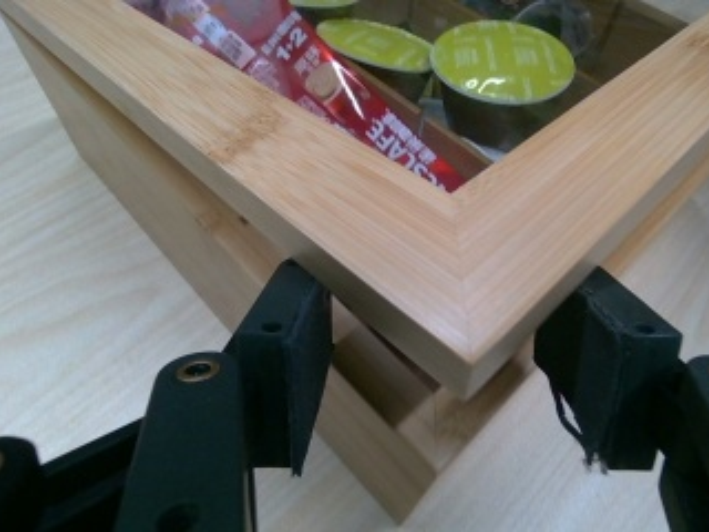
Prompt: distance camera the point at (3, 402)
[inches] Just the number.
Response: 7

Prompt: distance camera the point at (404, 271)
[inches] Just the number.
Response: 3

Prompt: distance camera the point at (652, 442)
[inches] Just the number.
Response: 3

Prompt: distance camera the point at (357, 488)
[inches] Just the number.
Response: 6

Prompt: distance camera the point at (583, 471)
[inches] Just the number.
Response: 6

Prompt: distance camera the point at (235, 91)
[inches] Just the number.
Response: 4

